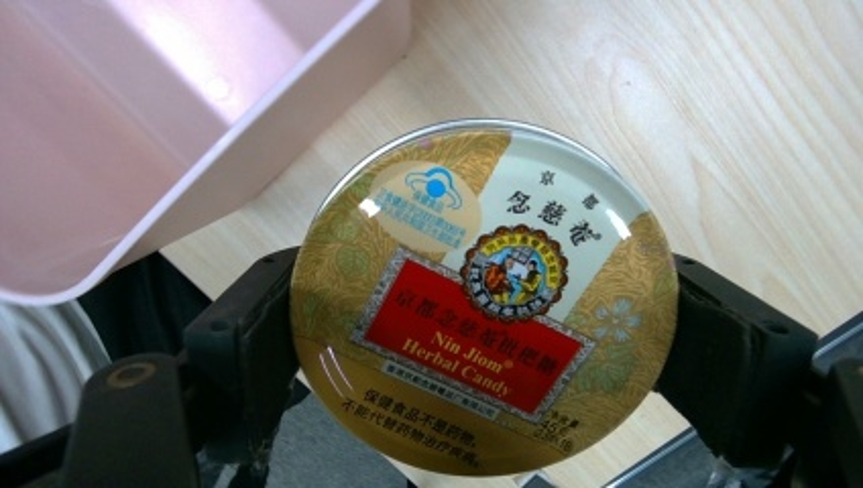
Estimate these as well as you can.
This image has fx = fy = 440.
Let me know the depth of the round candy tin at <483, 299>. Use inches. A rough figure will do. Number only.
3
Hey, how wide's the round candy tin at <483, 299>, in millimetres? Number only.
60
